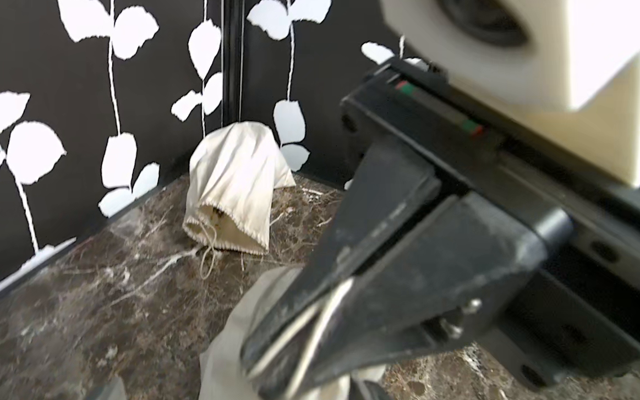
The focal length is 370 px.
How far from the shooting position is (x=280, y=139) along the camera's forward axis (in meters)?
0.818

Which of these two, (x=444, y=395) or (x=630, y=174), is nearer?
(x=630, y=174)

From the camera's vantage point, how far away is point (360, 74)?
0.691 metres

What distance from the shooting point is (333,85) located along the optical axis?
71.8cm

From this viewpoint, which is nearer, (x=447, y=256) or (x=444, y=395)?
(x=447, y=256)

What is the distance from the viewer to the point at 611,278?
11.4cm

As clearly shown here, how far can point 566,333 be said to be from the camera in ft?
0.409

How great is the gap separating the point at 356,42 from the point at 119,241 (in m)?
0.504

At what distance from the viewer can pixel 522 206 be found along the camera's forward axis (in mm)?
105

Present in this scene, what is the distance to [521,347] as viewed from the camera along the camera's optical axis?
0.135m

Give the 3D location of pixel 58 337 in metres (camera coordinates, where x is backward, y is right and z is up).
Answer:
(-0.375, -0.302, -0.150)

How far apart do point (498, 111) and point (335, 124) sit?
64.2cm

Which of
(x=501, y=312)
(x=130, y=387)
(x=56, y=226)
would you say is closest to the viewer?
(x=501, y=312)

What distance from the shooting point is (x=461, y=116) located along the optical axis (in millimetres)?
122

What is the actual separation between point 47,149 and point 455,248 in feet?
1.728

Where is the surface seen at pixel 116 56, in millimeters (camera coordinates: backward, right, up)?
(-495, -304, 203)

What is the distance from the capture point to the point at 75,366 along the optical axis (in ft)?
1.170

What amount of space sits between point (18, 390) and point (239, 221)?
0.310m

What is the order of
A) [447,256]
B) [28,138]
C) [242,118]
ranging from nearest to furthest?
[447,256]
[28,138]
[242,118]

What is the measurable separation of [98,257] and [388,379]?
40.1 centimetres

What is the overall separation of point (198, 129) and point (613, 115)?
0.731 metres

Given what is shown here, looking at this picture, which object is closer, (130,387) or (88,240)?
(130,387)

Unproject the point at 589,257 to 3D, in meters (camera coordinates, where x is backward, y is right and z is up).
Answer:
(-0.115, 0.066, -0.014)
